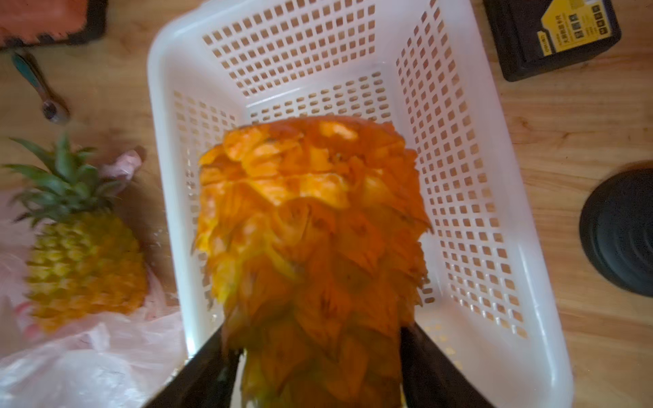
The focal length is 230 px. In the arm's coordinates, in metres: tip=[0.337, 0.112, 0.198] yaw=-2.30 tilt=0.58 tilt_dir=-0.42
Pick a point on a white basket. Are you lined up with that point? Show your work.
White basket: pixel (248, 61)
Spot straight below the gripper: (350, 258)
Error right in the picture ≈ -0.102 m
Error up in the picture ≈ 0.198 m
Picture right, in the arm's axes = (cos(yaw), sin(yaw)) = (cos(-2.30), sin(-2.30)) = (-0.666, -0.746)
Picture up, in the arm's axes = (-sin(yaw), cos(yaw)) = (0.746, -0.666)
Move = error right · picture right + error up · picture up = -0.102 · (-0.666, -0.746) + 0.198 · (0.746, -0.666) = (0.216, -0.056) m
Goal = tip + move = (0.337, 0.112) + (0.216, -0.056) = (0.553, 0.056) m
Distance to move = √(0.216² + (-0.056)²) = 0.223 m
Lined up (within 0.02 m)? 0.223 ≥ 0.02, so no
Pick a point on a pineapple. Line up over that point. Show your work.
Pineapple: pixel (87, 276)
Spot straight below the gripper: (350, 258)
Error right in the picture ≈ -0.276 m
Error up in the picture ≈ -0.016 m
Picture right, in the arm's axes = (cos(yaw), sin(yaw)) = (cos(-2.30), sin(-2.30)) = (-0.666, -0.746)
Picture up, in the arm's axes = (-sin(yaw), cos(yaw)) = (0.746, -0.666)
Move = error right · picture right + error up · picture up = -0.276 · (-0.666, -0.746) + (-0.016) · (0.746, -0.666) = (0.172, 0.217) m
Goal = tip + move = (0.337, 0.112) + (0.172, 0.217) = (0.509, 0.329) m
Distance to move = √(0.172² + 0.217²) = 0.277 m
Lined up already (within 0.02 m)? 0.277 ≥ 0.02, so no
